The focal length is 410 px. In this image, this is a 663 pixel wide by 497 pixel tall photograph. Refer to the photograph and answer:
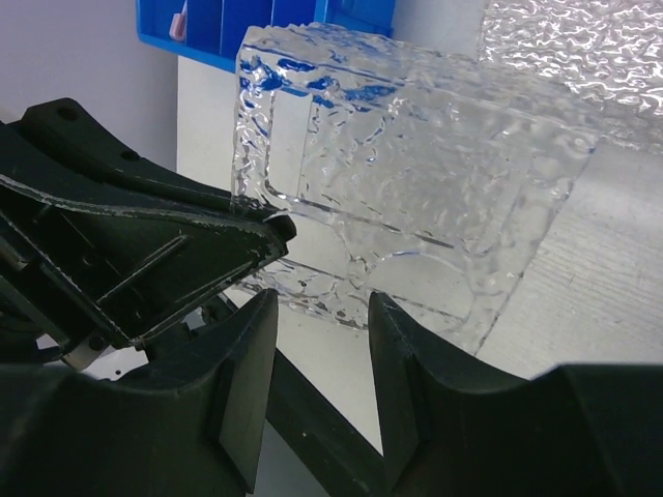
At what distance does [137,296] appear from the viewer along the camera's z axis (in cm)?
17.1

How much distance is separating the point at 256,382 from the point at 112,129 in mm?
687

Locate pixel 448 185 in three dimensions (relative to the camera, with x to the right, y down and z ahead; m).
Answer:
(0.038, -0.020, 0.131)

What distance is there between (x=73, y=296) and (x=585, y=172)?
28.3 centimetres

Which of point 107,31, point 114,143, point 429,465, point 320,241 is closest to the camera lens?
point 429,465

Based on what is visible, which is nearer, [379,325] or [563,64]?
[379,325]

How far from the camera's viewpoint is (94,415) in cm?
3.8

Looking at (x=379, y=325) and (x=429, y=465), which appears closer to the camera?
(x=429, y=465)

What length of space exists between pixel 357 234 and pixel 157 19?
500 millimetres

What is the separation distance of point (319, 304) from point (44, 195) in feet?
0.36

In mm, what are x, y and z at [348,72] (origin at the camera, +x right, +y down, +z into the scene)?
(6, -53, 123)

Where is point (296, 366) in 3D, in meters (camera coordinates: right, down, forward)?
(-0.043, 0.156, 0.537)

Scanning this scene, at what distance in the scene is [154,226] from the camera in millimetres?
151

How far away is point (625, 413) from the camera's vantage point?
3.1 centimetres

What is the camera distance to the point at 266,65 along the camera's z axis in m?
0.12

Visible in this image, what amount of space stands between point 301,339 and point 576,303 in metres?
0.33

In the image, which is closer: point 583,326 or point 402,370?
point 402,370

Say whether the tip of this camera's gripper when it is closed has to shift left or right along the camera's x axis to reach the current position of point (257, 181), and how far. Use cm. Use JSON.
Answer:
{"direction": "left", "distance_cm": 2.2}

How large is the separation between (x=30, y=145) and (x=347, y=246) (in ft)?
0.42

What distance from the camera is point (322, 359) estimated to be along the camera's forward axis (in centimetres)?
49.3

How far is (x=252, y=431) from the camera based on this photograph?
0.10 metres

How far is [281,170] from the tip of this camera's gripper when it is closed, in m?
0.05

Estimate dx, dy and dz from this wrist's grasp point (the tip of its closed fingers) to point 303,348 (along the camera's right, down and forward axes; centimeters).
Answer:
(-3.1, 11.0, 37.0)

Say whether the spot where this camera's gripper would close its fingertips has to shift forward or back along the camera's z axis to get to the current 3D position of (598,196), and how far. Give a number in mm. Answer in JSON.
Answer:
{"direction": "forward", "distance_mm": 98}

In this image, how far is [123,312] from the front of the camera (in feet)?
0.55

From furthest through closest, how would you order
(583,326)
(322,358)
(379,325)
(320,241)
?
(322,358) → (583,326) → (320,241) → (379,325)

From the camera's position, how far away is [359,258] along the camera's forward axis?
0.499 ft
